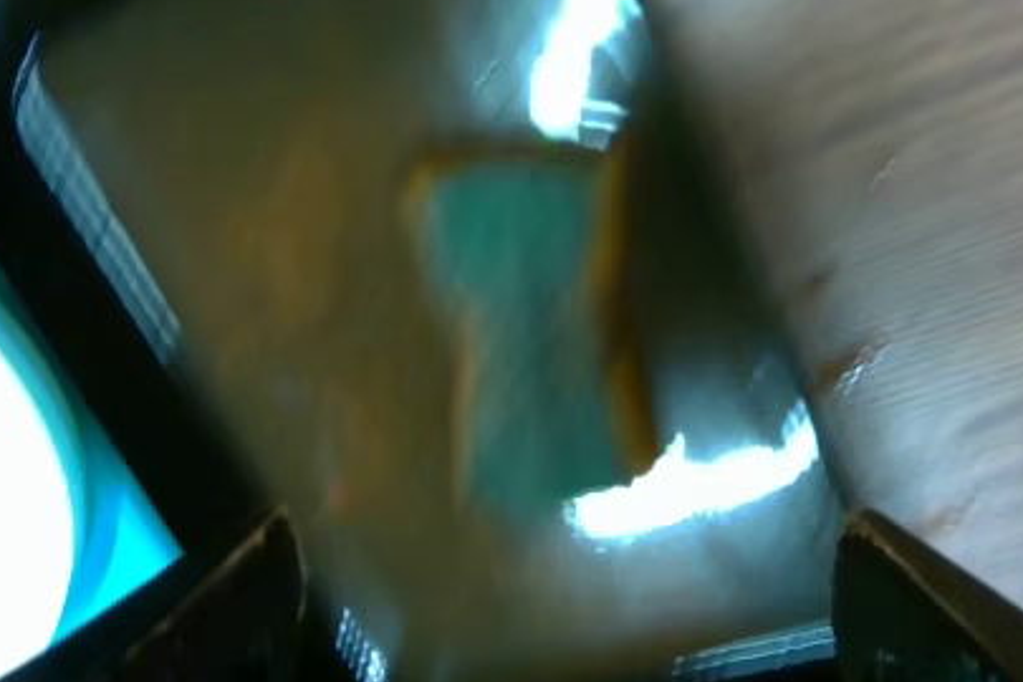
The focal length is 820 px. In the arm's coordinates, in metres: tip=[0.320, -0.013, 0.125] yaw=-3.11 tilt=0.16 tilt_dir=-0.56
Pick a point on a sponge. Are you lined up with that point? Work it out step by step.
Sponge: pixel (516, 210)
Going straight down, the gripper lands at: (632, 218)
Error right in the picture ≈ -0.031 m
Error up in the picture ≈ 0.001 m
Picture right, in the arm's axes = (cos(yaw), sin(yaw)) = (cos(-3.11), sin(-3.11)) = (-1.000, -0.032)
Picture up, in the arm's axes = (-sin(yaw), cos(yaw)) = (0.032, -1.000)
Move = error right × picture right + error up × picture up = -0.031 × (-1.000, -0.032) + 0.001 × (0.032, -1.000) = (0.031, 0.000) m
Goal = tip + move = (0.320, -0.013) + (0.031, 0.000) = (0.351, -0.013) m
Distance to move = √(0.031² + 0.000²) = 0.031 m
Lined up (within 0.02 m)? 0.031 ≥ 0.02, so no
